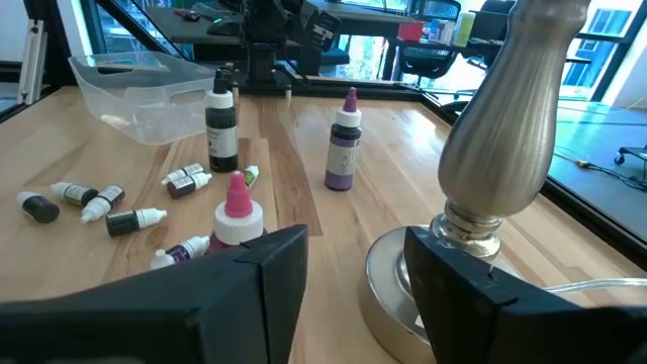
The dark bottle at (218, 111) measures 0.032 meters across.
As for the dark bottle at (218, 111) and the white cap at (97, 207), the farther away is the dark bottle.
